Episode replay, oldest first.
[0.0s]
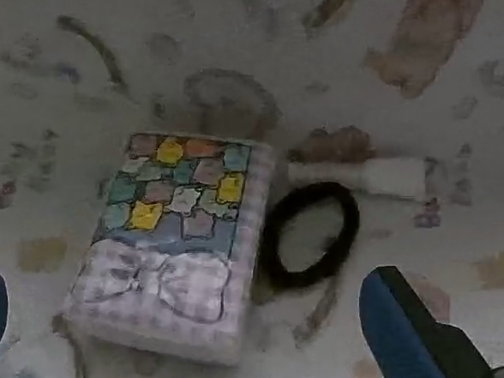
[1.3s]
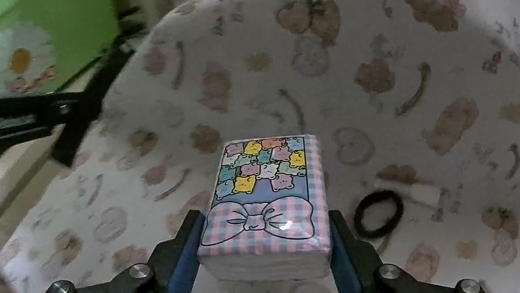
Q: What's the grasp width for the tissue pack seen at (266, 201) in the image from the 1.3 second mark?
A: The tissue pack seen at (266, 201) in the image from the 1.3 second mark: about 1.9 in.
